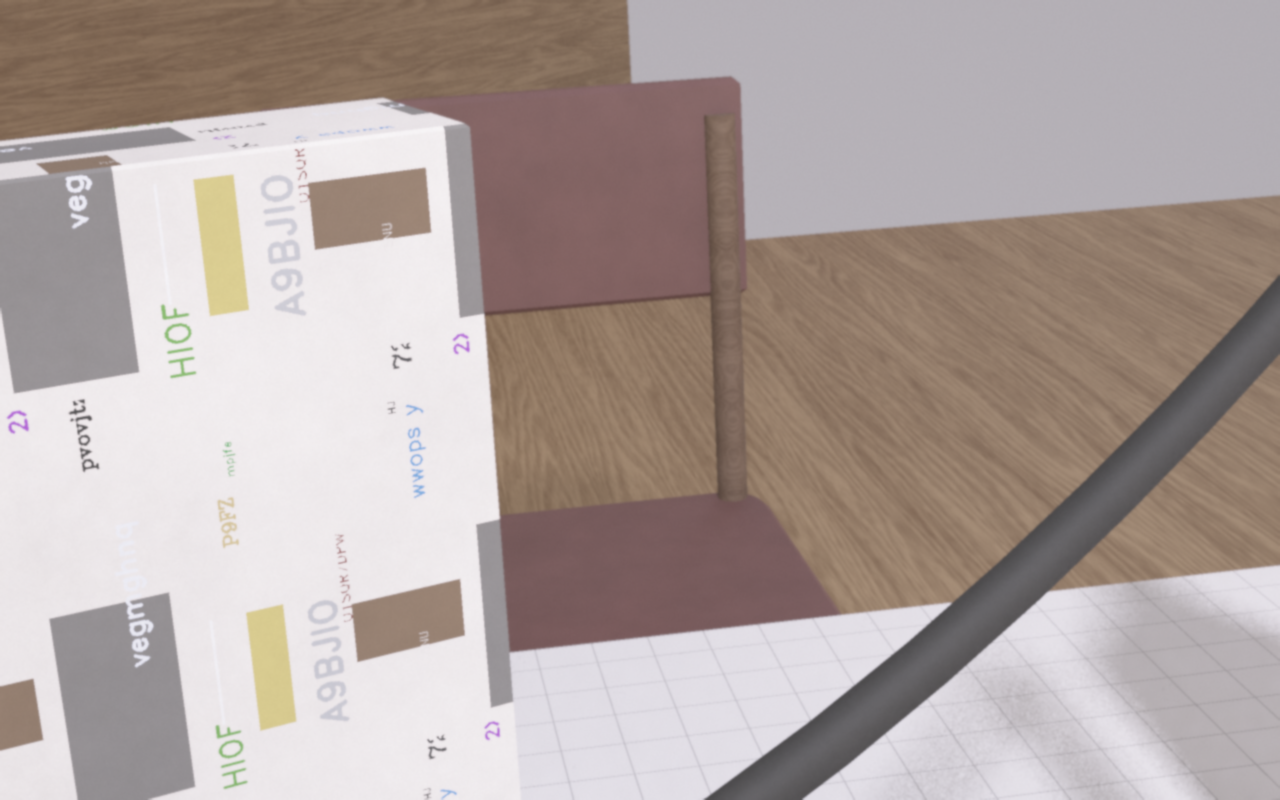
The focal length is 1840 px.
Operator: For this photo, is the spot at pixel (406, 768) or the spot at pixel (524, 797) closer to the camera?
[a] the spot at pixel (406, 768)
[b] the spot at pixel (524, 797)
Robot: [a] the spot at pixel (406, 768)
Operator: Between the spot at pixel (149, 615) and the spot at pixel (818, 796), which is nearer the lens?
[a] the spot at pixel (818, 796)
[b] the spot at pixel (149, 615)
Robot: [b] the spot at pixel (149, 615)
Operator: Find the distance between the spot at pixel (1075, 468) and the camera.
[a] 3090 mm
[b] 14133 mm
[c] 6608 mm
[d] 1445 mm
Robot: [a] 3090 mm
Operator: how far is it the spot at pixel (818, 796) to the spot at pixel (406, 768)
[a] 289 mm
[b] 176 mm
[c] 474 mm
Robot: [a] 289 mm
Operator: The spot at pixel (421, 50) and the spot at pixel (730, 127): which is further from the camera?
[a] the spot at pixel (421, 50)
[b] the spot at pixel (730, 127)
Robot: [a] the spot at pixel (421, 50)
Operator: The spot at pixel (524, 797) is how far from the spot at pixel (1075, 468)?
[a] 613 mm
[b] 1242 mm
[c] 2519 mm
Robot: [c] 2519 mm
